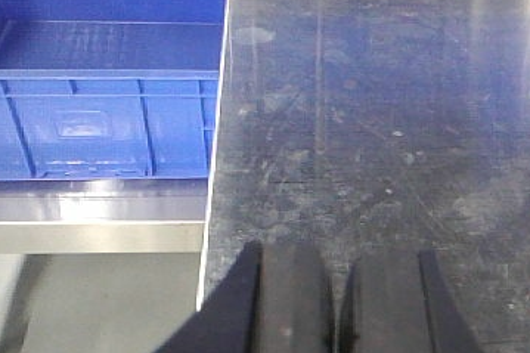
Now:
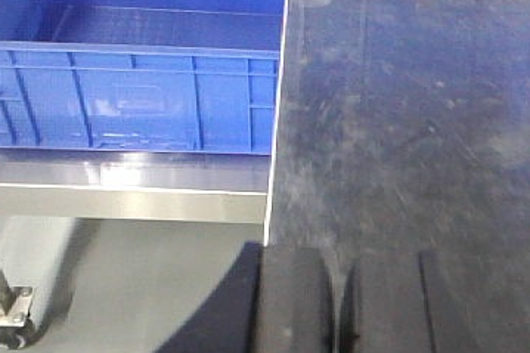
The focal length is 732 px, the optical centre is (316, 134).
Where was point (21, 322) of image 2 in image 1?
out of view
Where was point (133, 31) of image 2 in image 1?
[80, 47]
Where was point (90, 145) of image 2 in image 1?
[33, 175]
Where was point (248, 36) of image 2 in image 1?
[203, 49]
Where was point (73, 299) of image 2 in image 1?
[28, 328]
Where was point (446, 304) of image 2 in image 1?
on the gripper
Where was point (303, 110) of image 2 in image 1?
[242, 171]
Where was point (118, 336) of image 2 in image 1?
out of view
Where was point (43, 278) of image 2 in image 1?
out of view
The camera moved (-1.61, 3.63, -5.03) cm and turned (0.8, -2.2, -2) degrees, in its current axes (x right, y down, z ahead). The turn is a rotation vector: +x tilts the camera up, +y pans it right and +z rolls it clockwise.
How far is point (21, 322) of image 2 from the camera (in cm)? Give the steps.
Same point in image 1: out of view, so can't triangulate
Depth ≈ 112.9 cm
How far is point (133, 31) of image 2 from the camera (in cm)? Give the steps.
Same point in image 1: (80, 47)
Lens distortion: small
Corrected for the turn = (80, 47) rotated by (-0.8, 2.2, 2) degrees = (114, 51)
Disparity in y = 51 − 31 = 20 px
Pixels from centre = 51 − 134 = -83 px
Depth = (focal length × move down − pixels from centre × move ahead) / disparity = (732 × 3.63 − (-83) × (-5.03)) / 20 = (2657.16 − 417.49) / 20 = 2239.67 / 20 = 112.0 cm
